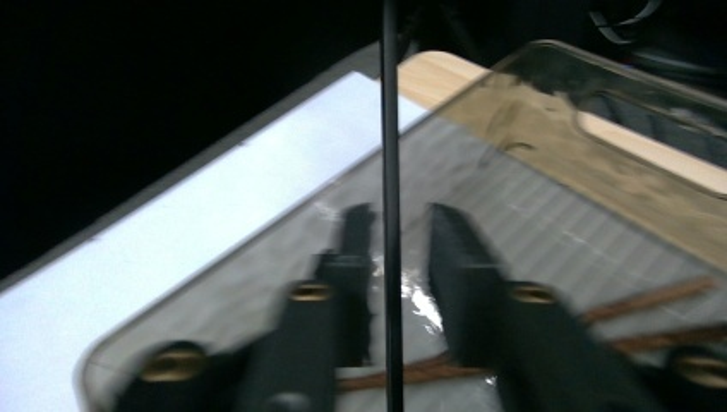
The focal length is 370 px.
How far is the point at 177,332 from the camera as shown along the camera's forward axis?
0.15 meters

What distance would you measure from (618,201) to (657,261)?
0.04 m

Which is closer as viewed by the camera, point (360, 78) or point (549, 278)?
point (549, 278)

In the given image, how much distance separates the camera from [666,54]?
1253mm

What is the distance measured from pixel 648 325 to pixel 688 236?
57 mm

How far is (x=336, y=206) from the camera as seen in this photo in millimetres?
174

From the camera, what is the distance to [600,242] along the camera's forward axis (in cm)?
20.7

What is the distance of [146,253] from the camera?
25.0 cm

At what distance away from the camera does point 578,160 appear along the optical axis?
0.749 feet

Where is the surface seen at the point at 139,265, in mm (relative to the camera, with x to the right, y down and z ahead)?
(-148, 39, 245)

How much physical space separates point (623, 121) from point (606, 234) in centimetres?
6.5

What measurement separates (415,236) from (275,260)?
94 mm

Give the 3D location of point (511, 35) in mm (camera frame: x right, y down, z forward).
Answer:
(464, -533, 1157)

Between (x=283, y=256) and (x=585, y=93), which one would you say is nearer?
(x=283, y=256)

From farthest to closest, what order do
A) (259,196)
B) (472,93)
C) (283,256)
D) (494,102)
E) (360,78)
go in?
(360,78) → (259,196) → (494,102) → (472,93) → (283,256)

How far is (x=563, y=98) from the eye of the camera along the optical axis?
0.22 meters

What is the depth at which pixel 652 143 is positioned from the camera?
20.0 cm

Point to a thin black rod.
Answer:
[391, 129]
